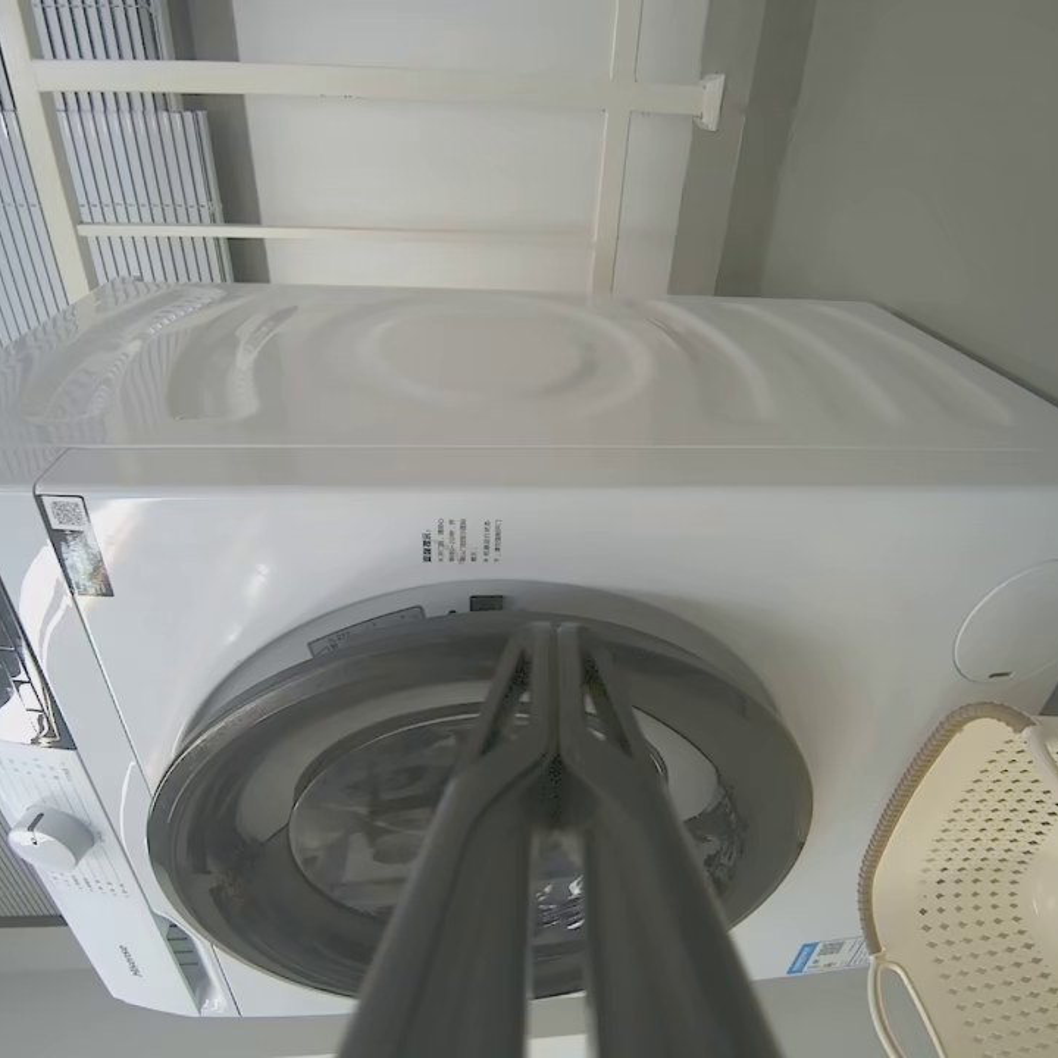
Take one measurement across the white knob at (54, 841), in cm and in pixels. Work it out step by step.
Actual size: about 5.4 cm
Edges: (19, 820), (81, 857)
Size in the image = sqrt((81 - 19)^2 + (857 - 820)^2) = 72 px
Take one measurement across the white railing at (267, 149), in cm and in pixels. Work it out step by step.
Actual size: about 83.6 cm
Edges: (27, 149), (626, 149)
Size in the image = 626 - 27 = 599 px
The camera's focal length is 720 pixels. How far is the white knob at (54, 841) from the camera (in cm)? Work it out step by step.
Depth = focal length * actual size / size in the image = 720 * 5.4 / 72 = 54.0 cm
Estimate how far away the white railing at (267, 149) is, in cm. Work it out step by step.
Depth = focal length * actual size / size in the image = 720 * 83.6 / 599 = 100.5 cm
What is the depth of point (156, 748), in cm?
51.1
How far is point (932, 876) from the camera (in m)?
0.600
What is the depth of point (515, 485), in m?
0.428
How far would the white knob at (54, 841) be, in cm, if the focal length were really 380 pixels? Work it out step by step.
Depth = focal length * actual size / size in the image = 380 * 5.4 / 72 = 28.5 cm
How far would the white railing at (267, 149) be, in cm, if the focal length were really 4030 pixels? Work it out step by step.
Depth = focal length * actual size / size in the image = 4030 * 83.6 / 599 = 562.5 cm
